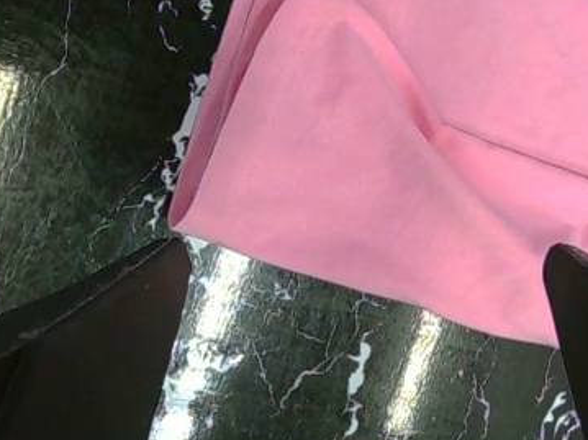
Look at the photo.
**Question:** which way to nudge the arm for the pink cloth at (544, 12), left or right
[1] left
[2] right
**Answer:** 2

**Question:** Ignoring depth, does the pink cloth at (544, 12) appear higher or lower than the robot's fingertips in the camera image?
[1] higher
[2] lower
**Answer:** 1

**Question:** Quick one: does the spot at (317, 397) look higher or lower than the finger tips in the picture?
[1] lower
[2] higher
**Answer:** 1

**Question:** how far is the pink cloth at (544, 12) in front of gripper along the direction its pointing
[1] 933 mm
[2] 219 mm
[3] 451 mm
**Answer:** 2

